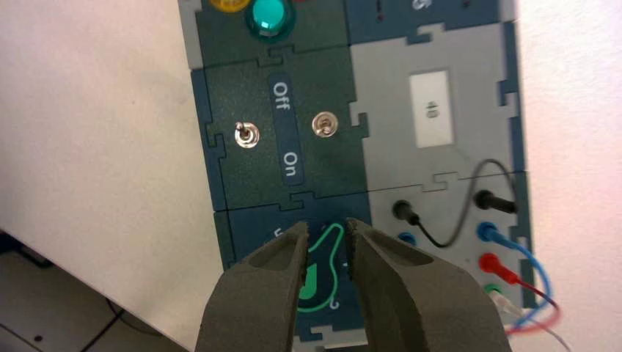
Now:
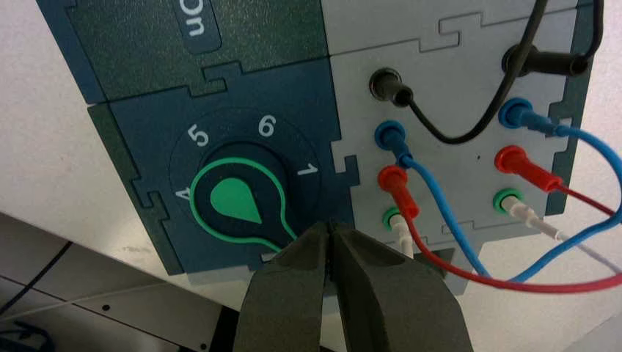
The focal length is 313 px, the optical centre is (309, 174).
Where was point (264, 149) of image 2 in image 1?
[323, 247]
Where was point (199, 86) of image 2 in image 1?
[286, 204]
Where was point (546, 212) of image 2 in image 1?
[523, 306]
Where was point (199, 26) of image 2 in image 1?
[293, 171]
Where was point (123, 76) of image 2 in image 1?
[241, 196]
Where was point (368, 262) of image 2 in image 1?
on the gripper
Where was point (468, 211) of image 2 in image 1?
hidden
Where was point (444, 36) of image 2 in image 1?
[437, 183]
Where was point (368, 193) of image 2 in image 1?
hidden
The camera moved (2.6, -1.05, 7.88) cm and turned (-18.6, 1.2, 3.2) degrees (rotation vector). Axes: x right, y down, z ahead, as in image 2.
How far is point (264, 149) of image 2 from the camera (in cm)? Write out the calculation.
Match in image 1: (323, 247)
Lens distortion: small
Corrected for the turn = (323, 247) rotated by (18.6, -1.2, -3.2) degrees = (317, 143)
Disparity in x = 317 - 264 = 53 px
Pixels from centre = 317 - 309 = 8 px
Depth = (focal length * move right - pixels from centre * move ahead) / disparity = (313 * 2.6 - 8 * 7.88) / 53 = (813.8 - 63.04) / 53 = 750.76 / 53 = 14.2 cm
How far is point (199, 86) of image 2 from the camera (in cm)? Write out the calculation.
Match in image 1: (286, 204)
Lens distortion: small
Corrected for the turn = (286, 204) rotated by (18.6, -1.2, -3.2) degrees = (278, 103)
Disparity in x = 278 - 199 = 79 px
Pixels from centre = 278 - 309 = -31 px
Depth = (focal length * move right - pixels from centre * move ahead) / disparity = (313 * 2.6 - (-31) * 7.88) / 79 = (813.8 - (-244.28)) / 79 = 1058.08 / 79 = 13.4 cm
